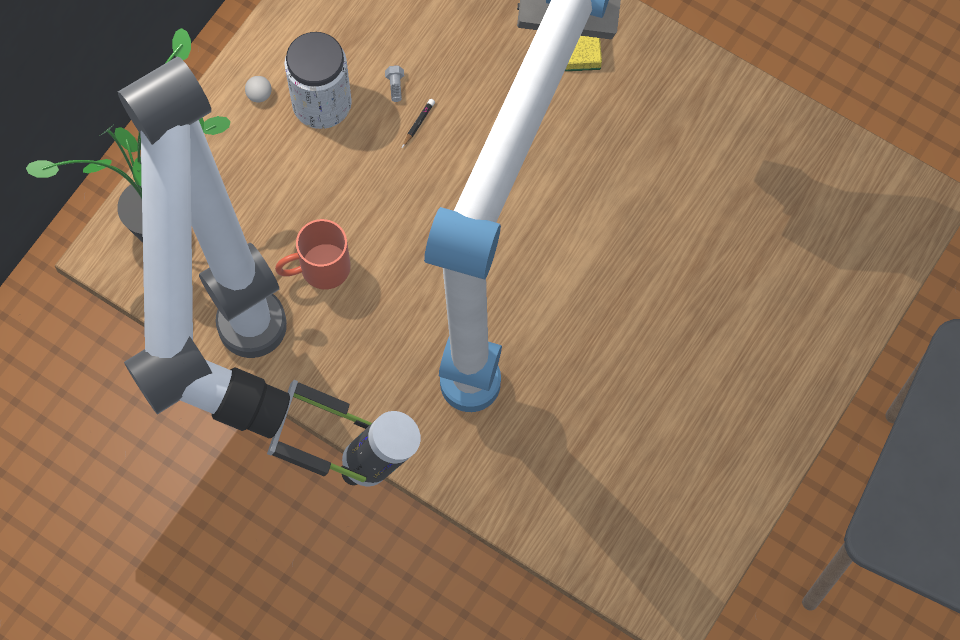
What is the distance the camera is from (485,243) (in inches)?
89.45

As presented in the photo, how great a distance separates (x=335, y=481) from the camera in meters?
3.588

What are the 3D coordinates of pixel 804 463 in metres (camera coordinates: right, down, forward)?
(0.459, 0.203, 2.851)

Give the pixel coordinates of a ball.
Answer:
(258,89)

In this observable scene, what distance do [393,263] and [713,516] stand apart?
1.941 ft

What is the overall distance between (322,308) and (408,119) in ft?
1.071

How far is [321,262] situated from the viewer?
9.669ft

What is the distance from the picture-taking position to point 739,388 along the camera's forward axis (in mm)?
2888

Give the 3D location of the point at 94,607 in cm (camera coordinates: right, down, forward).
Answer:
(-67.1, 50.0, 350.9)

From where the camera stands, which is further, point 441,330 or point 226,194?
point 441,330

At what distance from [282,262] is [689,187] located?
61.6cm

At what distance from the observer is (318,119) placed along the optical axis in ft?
9.803

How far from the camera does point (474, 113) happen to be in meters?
3.035

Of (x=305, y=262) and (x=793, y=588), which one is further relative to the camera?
(x=793, y=588)

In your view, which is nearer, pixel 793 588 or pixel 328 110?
pixel 328 110

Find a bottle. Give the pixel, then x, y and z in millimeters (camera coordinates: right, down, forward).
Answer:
(382, 448), at (-118, 156, 2447)

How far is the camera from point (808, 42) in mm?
3891

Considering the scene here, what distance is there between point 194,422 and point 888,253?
1326 mm

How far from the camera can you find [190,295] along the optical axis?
243.2cm
